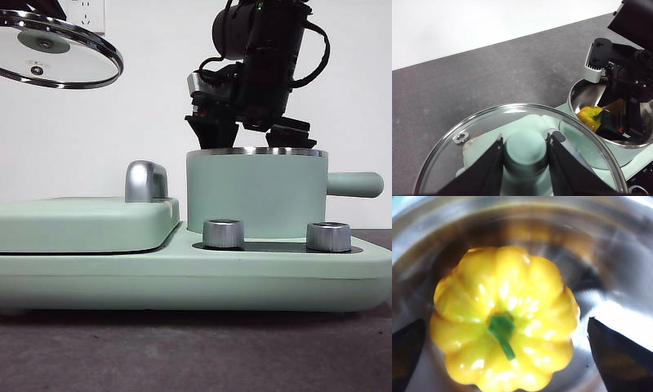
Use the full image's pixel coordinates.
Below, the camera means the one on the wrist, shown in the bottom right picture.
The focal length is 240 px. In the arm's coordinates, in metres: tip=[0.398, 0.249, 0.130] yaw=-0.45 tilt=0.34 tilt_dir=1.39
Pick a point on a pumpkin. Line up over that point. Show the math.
Pumpkin: at (504, 354)
Where the gripper would land: (507, 326)
Error right in the image ≈ -0.001 m
Error up in the image ≈ -0.012 m
Image right, in the arm's axes = (cos(yaw), sin(yaw)) = (cos(-0.45), sin(-0.45)) = (0.900, -0.435)
Image up, in the arm's axes = (-sin(yaw), cos(yaw)) = (0.435, 0.900)
Move = error right × image right + error up × image up = -0.001 × (0.900, -0.435) + (-0.012) × (0.435, 0.900) = (-0.006, -0.010) m
Goal = tip + move = (0.398, 0.249) + (-0.006, -0.010) = (0.392, 0.239) m
Length of the move = √((-0.006)² + (-0.010)²) = 0.012 m
Lined up already (within 0.02 m)? 0.012 < 0.02, so yes
